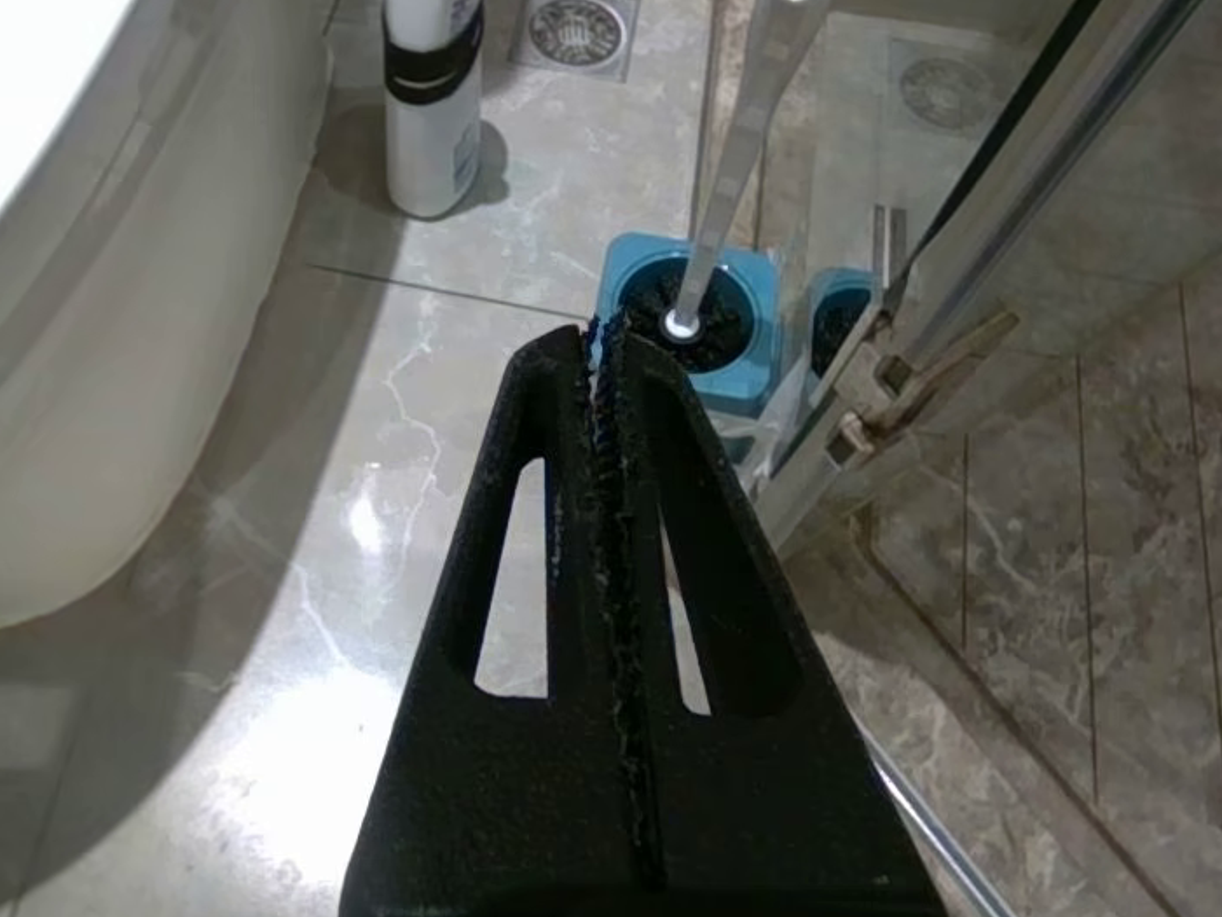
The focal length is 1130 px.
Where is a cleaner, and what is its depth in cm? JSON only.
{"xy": [430, 2], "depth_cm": 66.4}
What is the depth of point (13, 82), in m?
0.398
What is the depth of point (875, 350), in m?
0.448
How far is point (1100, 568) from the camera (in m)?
0.717
